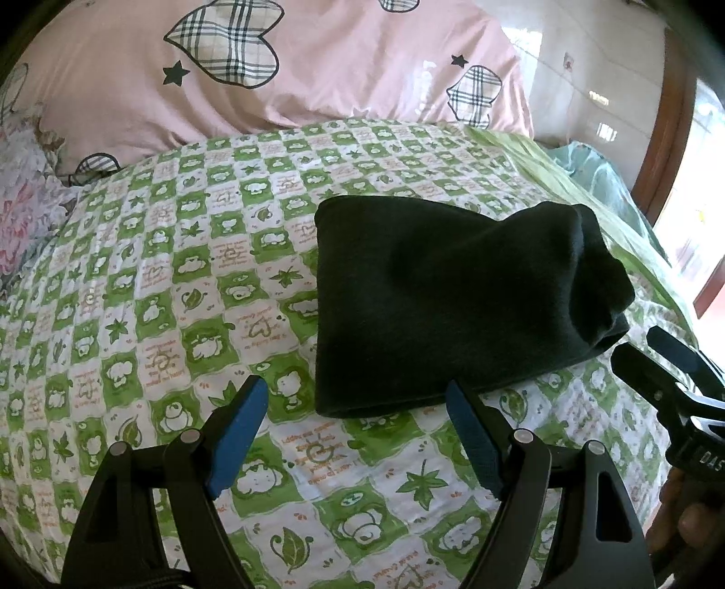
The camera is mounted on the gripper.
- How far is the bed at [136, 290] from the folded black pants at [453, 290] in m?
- Roughly 0.253m in a straight line.
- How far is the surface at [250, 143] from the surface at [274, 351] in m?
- Roughly 0.341m in a straight line.
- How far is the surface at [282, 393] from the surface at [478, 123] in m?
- Roughly 0.727m in a straight line.
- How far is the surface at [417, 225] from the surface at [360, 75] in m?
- Roughly 0.428m in a straight line.
